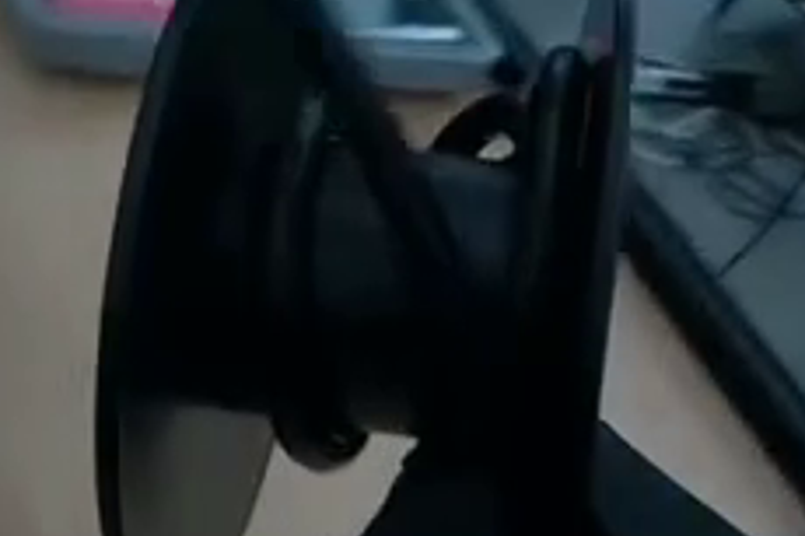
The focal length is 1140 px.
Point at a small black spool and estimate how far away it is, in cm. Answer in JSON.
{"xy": [278, 341], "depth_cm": 11.0}
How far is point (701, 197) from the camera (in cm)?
211.6
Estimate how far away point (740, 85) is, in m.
2.489
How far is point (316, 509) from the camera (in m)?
0.311
